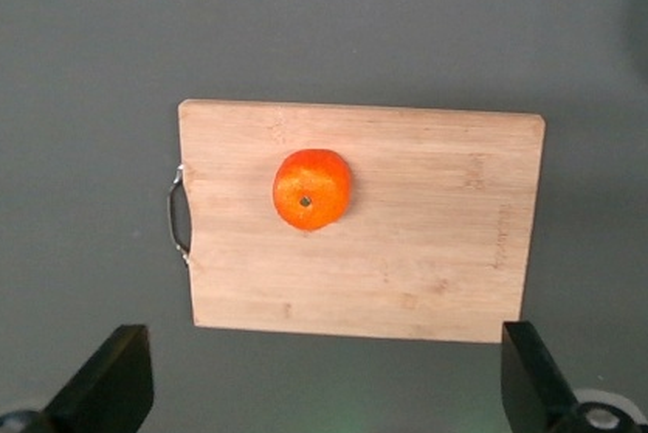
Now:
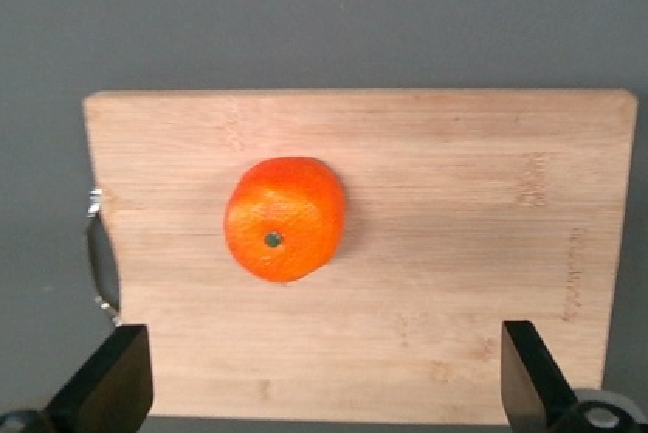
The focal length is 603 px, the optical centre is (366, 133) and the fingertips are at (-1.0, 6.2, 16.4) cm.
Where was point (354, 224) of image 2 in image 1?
[355, 195]
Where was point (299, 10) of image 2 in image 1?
[326, 51]
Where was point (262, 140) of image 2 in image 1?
[297, 137]
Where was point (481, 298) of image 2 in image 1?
[439, 250]
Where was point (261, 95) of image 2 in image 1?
[299, 107]
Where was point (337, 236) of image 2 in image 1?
[344, 203]
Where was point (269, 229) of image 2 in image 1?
[304, 194]
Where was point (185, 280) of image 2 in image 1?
[237, 230]
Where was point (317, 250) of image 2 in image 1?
[332, 211]
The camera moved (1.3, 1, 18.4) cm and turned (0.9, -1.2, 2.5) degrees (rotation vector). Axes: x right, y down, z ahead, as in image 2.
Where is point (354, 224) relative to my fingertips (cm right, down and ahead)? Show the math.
Same point in image 1: (355, 195)
Lens distortion: small
Corrected for the turn = (355, 195) rotated by (-0.9, 1.2, -2.5) degrees = (371, 205)
Parallax in y = 205 - 224 = -19 px
Pixels from centre = 205 - 133 = 72 px
Depth = (focal length * move down - pixels from centre * move ahead) / parallax = (603 * 1 - 72 * 18.4) / (-19) = (603 - 1324.8) / (-19) = -721.8 / (-19) = 38.0 cm
Right of the camera = (x - centre x) * depth / focal length = (354 - 366) * 38.0 / 603 = -0.8 cm
Down from the camera = (y - centre y) * depth / focal length = (224 - 133) * 38.0 / 603 = 5.7 cm
From the fingertips = (right, down, depth) - fingertips = (-0.8, 5.7, 38.0) - (-1.0, 6.2, 16.4) = (0.2, -0.5, 21.6) cm
Between the fingers? no
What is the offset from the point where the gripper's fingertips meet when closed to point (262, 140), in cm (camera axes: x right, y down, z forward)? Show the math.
Same point in image 1: (297, 137)
Lens distortion: small
Corrected for the turn = (297, 137) rotated by (-0.9, 1.2, -2.5) degrees = (310, 149)
Parallax in x = 310 - 262 = 48 px
Pixels from centre = 310 - 366 = -56 px
Depth = (focal length * move right - pixels from centre * move ahead) / parallax = (603 * 1.3 - (-56) * 18.4) / 48 = (783.9 - (-1030.4)) / 48 = 1814.3 / 48 = 37.8 cm
Right of the camera = (x - centre x) * depth / focal length = (262 - 366) * 37.8 / 603 = -6.5 cm
Down from the camera = (y - centre y) * depth / focal length = (140 - 133) * 37.8 / 603 = 0.4 cm
From the fingertips = (right, down, depth) - fingertips = (-6.5, 0.4, 37.8) - (-1.0, 6.2, 16.4) = (-5.5, -5.8, 21.4) cm
Between the fingers? no
